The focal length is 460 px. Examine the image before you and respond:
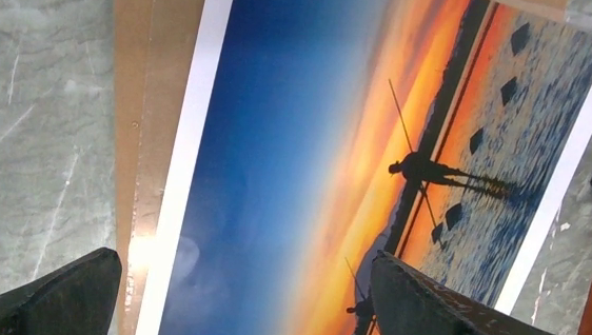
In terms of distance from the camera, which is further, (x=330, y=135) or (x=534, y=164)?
(x=534, y=164)

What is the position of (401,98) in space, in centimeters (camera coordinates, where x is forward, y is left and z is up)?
(32.7, -7.3, 4.7)

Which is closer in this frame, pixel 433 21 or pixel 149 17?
pixel 149 17

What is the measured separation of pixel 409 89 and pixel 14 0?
10.18 inches

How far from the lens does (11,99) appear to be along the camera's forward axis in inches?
10.95

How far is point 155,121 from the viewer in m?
0.296

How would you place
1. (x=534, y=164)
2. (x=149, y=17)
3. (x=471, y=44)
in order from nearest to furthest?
(x=149, y=17)
(x=471, y=44)
(x=534, y=164)

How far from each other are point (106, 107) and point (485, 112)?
0.868ft

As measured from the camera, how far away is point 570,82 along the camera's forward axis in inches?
13.78

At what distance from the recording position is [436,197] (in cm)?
35.1

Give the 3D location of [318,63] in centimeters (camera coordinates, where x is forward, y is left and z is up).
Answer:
(30.9, -1.4, 6.8)

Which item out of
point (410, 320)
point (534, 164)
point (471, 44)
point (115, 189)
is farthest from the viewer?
point (534, 164)

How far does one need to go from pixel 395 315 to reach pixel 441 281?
270mm

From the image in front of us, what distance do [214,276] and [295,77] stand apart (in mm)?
153

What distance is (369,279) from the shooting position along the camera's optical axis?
13.98 inches

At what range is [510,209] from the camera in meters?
0.366

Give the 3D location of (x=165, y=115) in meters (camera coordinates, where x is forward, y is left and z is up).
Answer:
(0.297, 0.086, 0.034)

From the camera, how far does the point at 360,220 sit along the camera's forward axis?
0.342 meters

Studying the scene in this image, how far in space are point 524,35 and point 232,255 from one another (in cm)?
25.7

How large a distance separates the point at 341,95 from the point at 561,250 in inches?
9.43

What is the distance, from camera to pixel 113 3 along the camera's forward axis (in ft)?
0.918

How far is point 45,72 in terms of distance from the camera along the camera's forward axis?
0.916 feet
